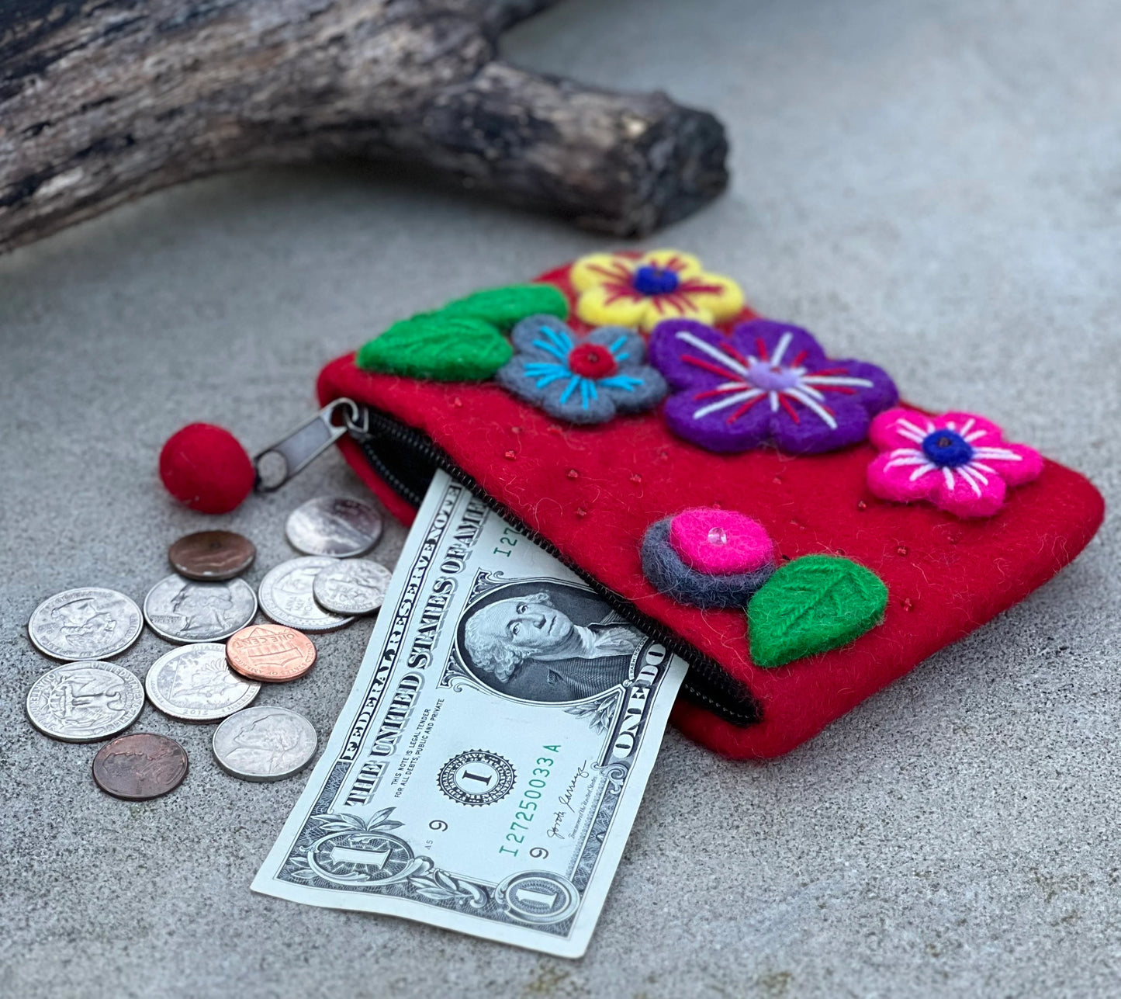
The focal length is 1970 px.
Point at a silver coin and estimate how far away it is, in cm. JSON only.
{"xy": [84, 701], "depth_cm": 39.5}
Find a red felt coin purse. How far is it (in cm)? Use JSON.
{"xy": [755, 484], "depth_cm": 42.6}
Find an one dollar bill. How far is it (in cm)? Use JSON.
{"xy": [481, 744], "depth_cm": 38.8}
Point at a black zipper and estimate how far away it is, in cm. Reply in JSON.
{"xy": [413, 479], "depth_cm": 44.7}
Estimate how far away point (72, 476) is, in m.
0.459
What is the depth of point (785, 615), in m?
0.382
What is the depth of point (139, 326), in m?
0.516
